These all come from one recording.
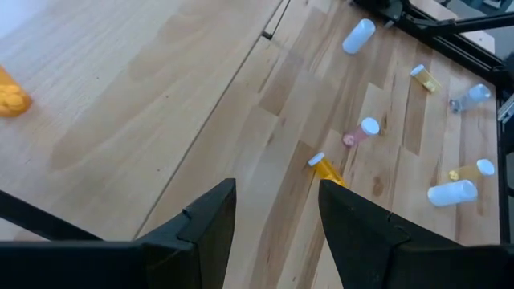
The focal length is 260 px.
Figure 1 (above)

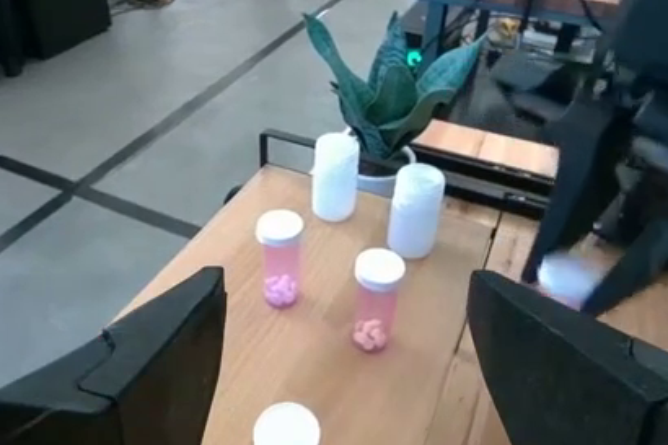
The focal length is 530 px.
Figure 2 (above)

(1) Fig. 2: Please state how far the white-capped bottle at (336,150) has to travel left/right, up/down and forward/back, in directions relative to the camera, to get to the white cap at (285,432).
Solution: Left: 1.1 inches, then down: 5.0 inches, then back: 6.5 inches
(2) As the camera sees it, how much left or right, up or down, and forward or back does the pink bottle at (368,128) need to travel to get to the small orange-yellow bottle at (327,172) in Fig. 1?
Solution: Left: 2.3 inches, then down: 2.6 inches, then forward: 0.4 inches
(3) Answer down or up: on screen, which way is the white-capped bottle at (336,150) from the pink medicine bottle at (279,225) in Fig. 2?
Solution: Up
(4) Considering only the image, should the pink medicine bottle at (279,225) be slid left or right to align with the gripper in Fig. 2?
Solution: Right
